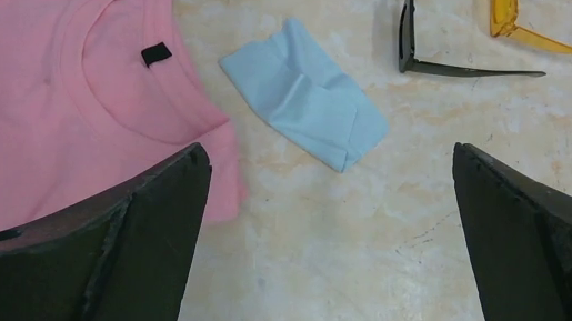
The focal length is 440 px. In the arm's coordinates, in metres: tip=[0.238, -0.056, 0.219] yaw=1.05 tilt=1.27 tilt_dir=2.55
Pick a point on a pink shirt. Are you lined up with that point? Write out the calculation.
Pink shirt: at (68, 88)
Where the gripper would land, going straight down: (277, 222)
Error right in the image ≈ -0.160 m
Error up in the image ≈ 0.087 m
Image right, in the arm's axes = (cos(yaw), sin(yaw)) = (cos(1.05), sin(1.05)) = (0.498, 0.867)
Image up, in the arm's axes = (-sin(yaw), cos(yaw)) = (-0.867, 0.498)
Move = error right × image right + error up × image up = -0.160 × (0.498, 0.867) + 0.087 × (-0.867, 0.498) = (-0.155, -0.095) m
Target = tip + move = (0.238, -0.056) + (-0.155, -0.095) = (0.083, -0.151) m
Distance to move = √((-0.155)² + (-0.095)²) = 0.182 m
Lined up (within 0.02 m)? 0.182 ≥ 0.02, so no
